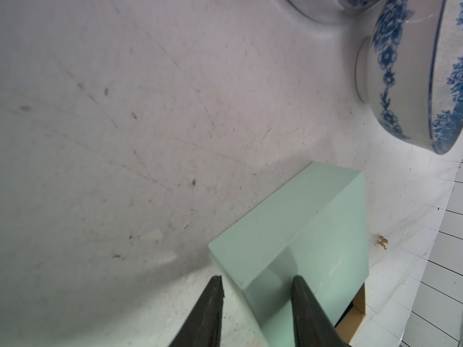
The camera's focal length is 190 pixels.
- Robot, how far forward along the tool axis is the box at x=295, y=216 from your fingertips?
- 0.6 in
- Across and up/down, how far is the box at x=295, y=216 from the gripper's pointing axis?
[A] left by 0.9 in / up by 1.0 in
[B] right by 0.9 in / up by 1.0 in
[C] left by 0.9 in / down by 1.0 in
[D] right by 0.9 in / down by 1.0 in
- [B] right by 0.9 in / up by 1.0 in
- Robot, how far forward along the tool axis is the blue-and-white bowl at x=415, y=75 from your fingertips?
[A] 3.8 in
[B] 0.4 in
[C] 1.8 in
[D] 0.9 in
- [C] 1.8 in
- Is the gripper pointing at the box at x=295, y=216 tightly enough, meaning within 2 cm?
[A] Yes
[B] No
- [B] No
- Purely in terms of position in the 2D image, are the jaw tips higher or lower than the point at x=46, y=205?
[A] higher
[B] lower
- [B] lower
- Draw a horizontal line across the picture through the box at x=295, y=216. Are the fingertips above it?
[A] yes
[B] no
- [B] no
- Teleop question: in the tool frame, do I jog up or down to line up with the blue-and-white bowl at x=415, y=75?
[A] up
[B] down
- [A] up
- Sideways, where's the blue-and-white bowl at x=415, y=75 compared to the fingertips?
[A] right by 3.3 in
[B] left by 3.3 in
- [A] right by 3.3 in
